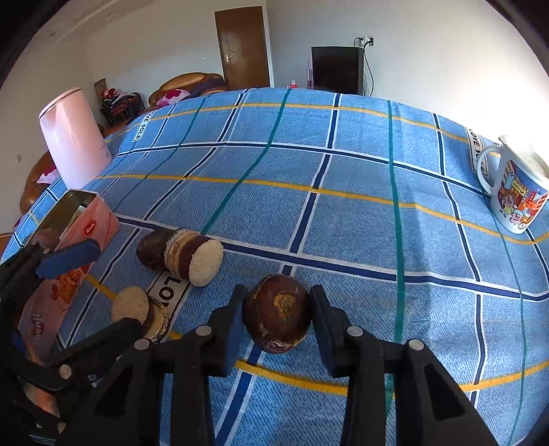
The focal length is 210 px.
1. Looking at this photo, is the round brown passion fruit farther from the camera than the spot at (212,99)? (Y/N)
N
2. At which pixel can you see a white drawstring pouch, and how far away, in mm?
I'd need a view that shows the white drawstring pouch, and this one doesn't.
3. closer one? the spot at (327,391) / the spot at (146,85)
The spot at (327,391)
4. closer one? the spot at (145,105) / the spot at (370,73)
The spot at (370,73)
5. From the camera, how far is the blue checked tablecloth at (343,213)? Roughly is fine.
171 millimetres
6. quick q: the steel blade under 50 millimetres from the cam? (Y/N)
I don't see the steel blade anywhere in the frame.
